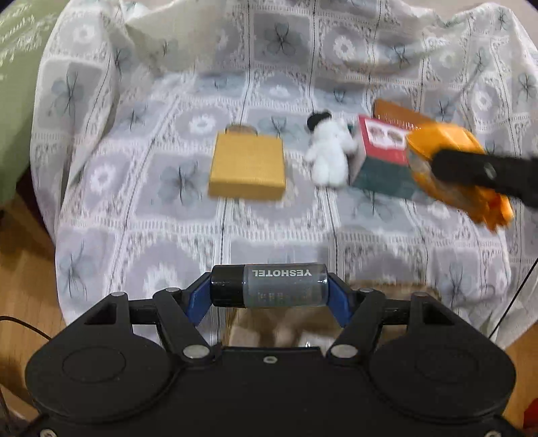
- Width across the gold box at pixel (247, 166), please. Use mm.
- 85 millimeters.
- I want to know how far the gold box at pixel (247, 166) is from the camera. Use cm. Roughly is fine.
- 28 centimeters.
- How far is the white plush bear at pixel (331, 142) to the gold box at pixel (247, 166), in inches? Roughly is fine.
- 5 inches.
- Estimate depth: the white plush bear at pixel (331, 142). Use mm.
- 327 millimeters.
